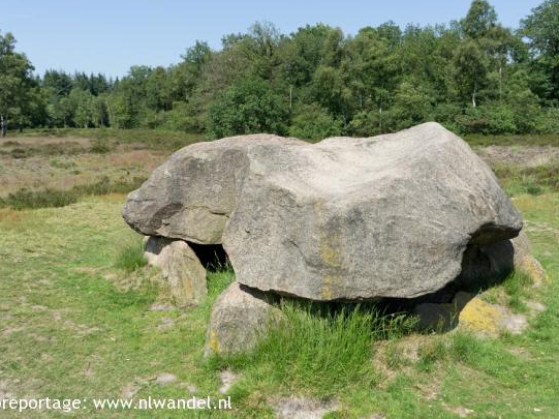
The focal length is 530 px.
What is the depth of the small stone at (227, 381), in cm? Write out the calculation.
Edge pixels: (225, 370), (225, 393)
Physical span ≈ 31.3 cm
Span in pixels = 393 − 370 = 23 px
Distance from the camera = focal length × physical span / span in pixels = 530 × 31.3 / 23 = 721.3 cm
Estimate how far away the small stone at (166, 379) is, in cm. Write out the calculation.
Edge pixels: (155, 381), (176, 376)
Physical span ≈ 29.3 cm
Span in pixels = √((176 − 155)² + (381 − 376)²) = 22 px
Distance from the camera = focal length × physical span / span in pixels = 530 × 29.3 / 22 = 705.9 cm
